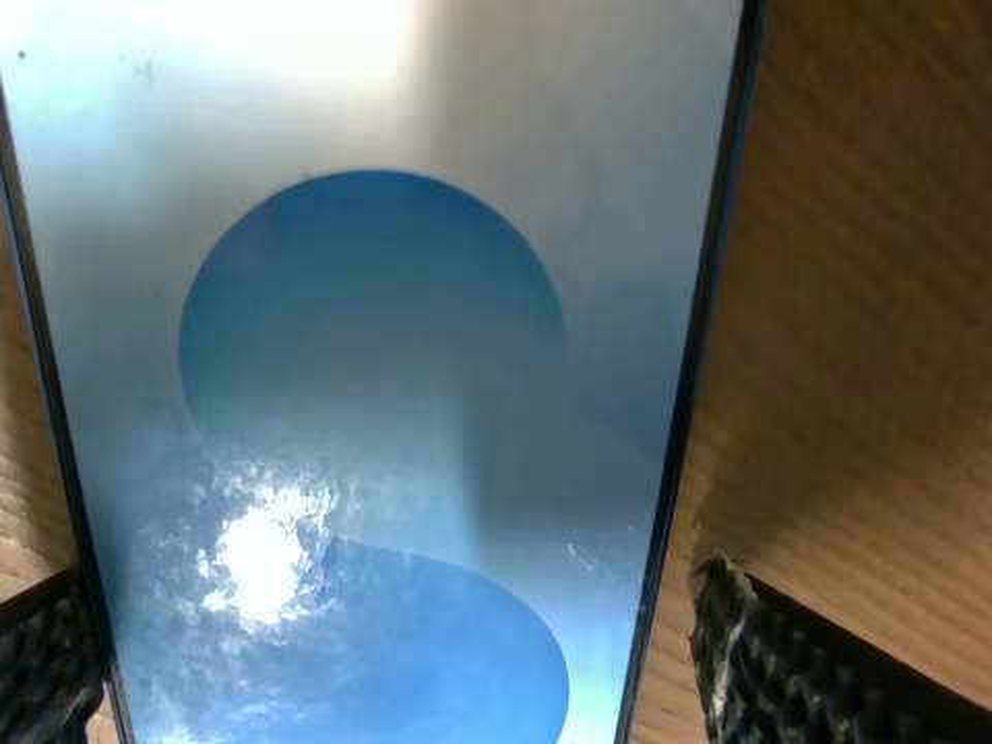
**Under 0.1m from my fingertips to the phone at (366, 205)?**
Yes.

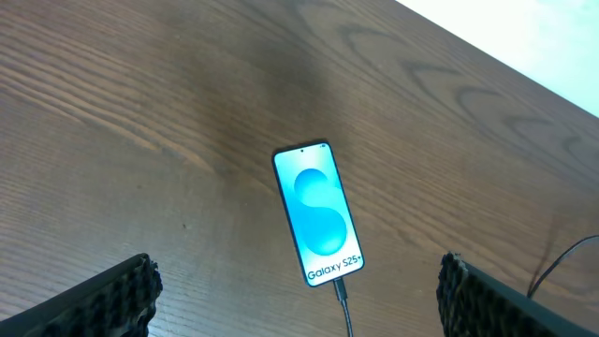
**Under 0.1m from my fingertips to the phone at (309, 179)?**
No.

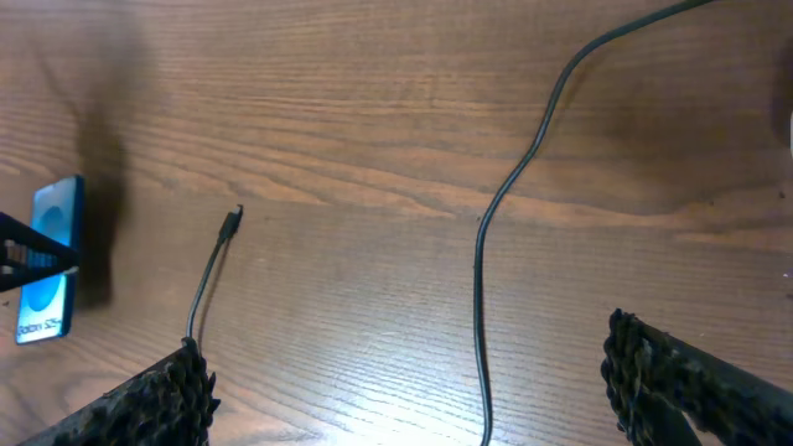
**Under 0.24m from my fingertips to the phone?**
No.

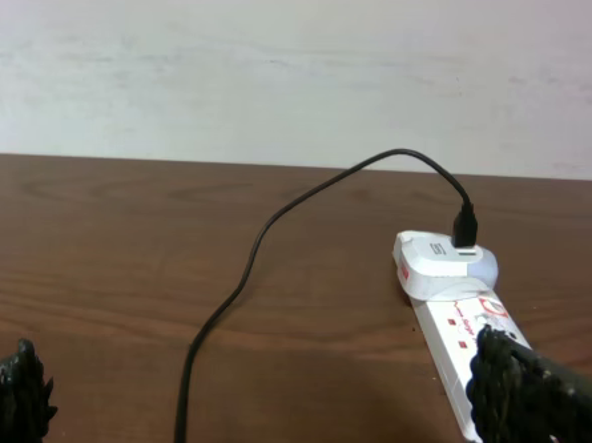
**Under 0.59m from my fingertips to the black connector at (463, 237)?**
Yes.

